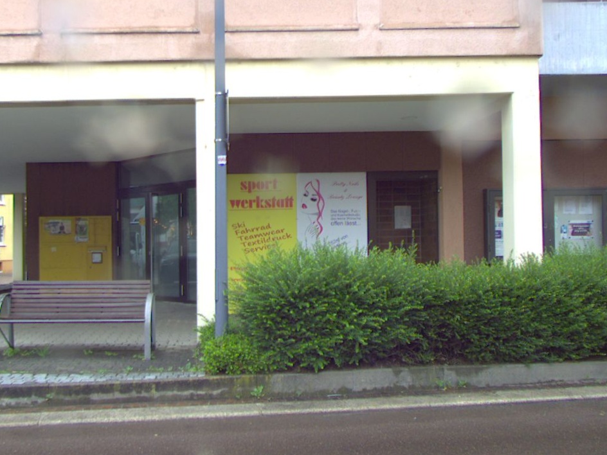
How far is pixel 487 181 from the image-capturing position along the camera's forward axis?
1126 centimetres

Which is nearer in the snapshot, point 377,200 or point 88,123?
point 88,123

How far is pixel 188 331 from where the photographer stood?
338 inches

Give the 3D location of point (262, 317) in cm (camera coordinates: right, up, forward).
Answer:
(-42, -86, 632)

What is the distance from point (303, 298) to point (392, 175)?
5260mm

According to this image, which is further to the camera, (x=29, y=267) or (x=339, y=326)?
(x=29, y=267)

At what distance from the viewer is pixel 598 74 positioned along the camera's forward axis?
33.6 ft

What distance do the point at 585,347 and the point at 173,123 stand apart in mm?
6373

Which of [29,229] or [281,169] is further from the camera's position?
[29,229]

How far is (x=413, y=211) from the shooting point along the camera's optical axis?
1207 centimetres

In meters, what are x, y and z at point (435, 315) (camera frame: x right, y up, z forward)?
(1.33, -0.87, 6.87)

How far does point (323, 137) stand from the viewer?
10870mm

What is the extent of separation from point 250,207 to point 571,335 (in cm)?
529

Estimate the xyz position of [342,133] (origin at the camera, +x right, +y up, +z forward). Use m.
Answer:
(0.62, 1.51, 10.93)

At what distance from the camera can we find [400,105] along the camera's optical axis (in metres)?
9.39

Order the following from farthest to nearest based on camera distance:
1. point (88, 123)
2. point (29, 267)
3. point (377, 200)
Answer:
point (29, 267) > point (377, 200) > point (88, 123)

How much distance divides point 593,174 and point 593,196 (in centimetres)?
37

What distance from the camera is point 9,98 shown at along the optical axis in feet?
25.2

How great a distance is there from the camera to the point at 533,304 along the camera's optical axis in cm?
715

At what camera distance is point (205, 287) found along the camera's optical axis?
310 inches

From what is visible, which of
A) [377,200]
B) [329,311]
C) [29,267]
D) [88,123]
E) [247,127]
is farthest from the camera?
[29,267]

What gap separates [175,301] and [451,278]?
653 cm

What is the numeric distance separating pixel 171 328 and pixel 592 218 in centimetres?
733
